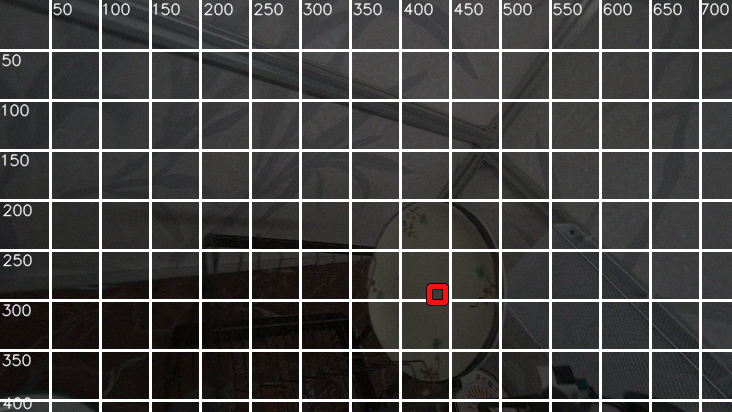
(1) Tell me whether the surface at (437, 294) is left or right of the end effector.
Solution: right
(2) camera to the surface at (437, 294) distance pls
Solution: 0.389 m
